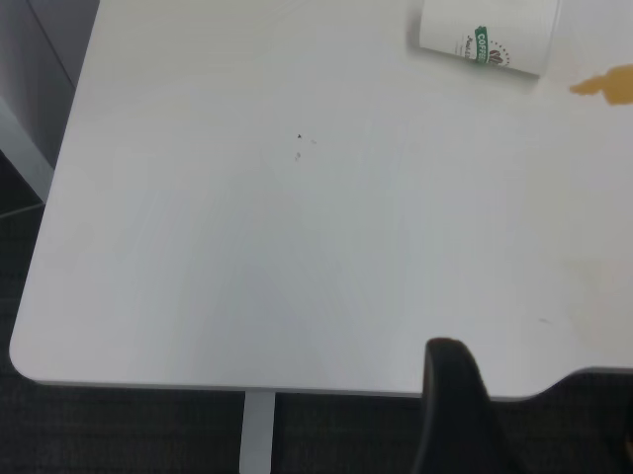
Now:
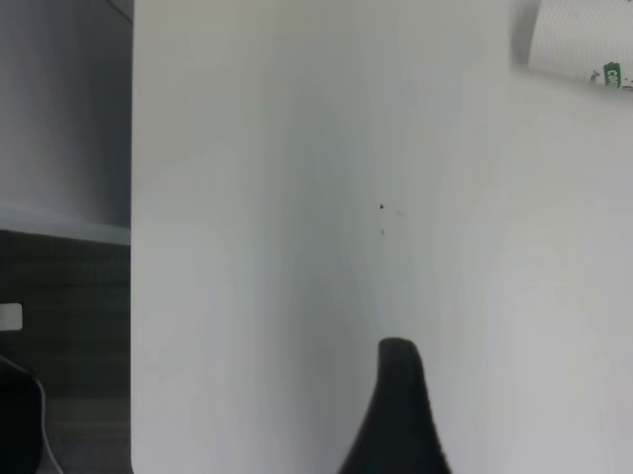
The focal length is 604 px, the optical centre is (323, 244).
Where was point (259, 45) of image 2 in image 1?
[216, 17]
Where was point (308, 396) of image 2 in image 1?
[216, 283]
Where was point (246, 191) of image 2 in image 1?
[186, 114]
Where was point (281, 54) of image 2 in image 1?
[233, 25]
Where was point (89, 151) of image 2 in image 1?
[40, 89]
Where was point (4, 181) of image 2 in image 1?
out of view
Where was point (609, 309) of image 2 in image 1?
[491, 223]
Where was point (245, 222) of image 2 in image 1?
[180, 137]
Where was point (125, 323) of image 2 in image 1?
out of view
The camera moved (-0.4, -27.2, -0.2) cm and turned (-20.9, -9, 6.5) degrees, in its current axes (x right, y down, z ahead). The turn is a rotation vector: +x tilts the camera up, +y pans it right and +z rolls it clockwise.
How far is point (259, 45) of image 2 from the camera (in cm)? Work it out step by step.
In image 1: (216, 17)
Lens distortion: small
With the camera's turn undone = (216, 17) rotated by (20.9, 9, -6.5) degrees = (254, -268)
Parallax in y = -268 - 45 = -313 px
Pixels from centre = -268 - 244 = -512 px
Depth = (focal length × move down - pixels from centre × move ahead) / parallax = (604 × (-27.2) - (-512) × (-0.2)) / (-313) = (-16428.8 - 102.4) / (-313) = -16531.2 / (-313) = 52.8 cm
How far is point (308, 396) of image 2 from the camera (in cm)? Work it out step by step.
In image 1: (216, 283)
Lens distortion: small
With the camera's turn undone = (216, 283) rotated by (20.9, 9, -6.5) degrees = (303, 65)
Parallax in y = 65 - 396 = -331 px
Pixels from centre = 65 - 244 = -179 px
Depth = (focal length × move down - pixels from centre × move ahead) / parallax = (604 × (-27.2) - (-179) × (-0.2)) / (-331) = (-16428.8 - 35.8) / (-331) = -16464.6 / (-331) = 49.7 cm
